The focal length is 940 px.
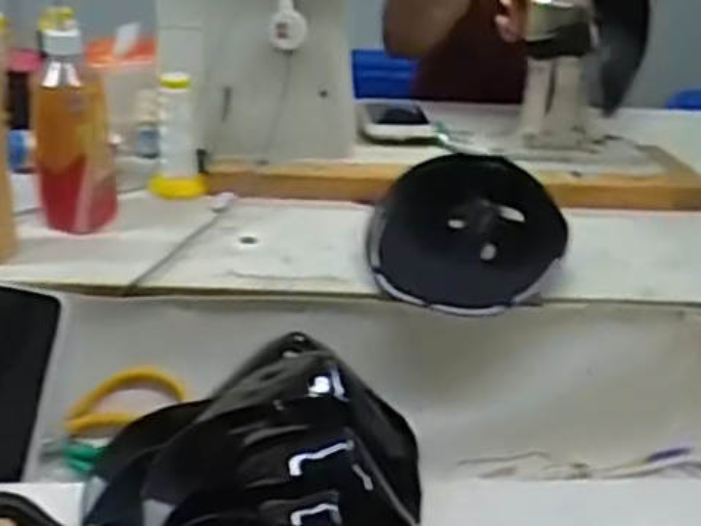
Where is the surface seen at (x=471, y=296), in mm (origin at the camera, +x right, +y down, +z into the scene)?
(107, 29, 835)

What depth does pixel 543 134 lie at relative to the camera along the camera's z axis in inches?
42.09

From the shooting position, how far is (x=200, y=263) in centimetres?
83.9

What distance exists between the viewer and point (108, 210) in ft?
2.93

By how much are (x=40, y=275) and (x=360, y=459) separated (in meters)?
0.37

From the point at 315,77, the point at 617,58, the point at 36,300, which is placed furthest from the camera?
the point at 617,58

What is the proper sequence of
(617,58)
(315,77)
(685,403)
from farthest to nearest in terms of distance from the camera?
(617,58) → (315,77) → (685,403)

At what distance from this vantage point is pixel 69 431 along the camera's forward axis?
76.9cm

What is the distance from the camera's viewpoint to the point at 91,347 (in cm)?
77.6

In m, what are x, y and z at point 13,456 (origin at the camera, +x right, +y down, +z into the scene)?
(-0.273, 0.157, 0.761)

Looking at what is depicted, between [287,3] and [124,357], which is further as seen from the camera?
[287,3]

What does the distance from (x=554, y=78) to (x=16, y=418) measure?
2.125 ft

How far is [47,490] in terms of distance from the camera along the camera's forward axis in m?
0.72

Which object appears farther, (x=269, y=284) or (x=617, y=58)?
(x=617, y=58)

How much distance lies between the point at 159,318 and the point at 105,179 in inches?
6.52

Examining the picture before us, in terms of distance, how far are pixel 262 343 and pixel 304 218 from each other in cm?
15.8

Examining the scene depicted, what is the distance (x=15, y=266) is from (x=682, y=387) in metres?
0.60

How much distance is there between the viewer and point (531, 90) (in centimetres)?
105.2

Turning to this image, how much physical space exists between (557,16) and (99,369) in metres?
0.62

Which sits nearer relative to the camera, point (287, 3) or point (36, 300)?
point (36, 300)

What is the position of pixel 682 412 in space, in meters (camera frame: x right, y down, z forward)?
(0.296, 0.133, 0.845)

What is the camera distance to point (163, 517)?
555 millimetres

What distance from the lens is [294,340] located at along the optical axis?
0.77 metres
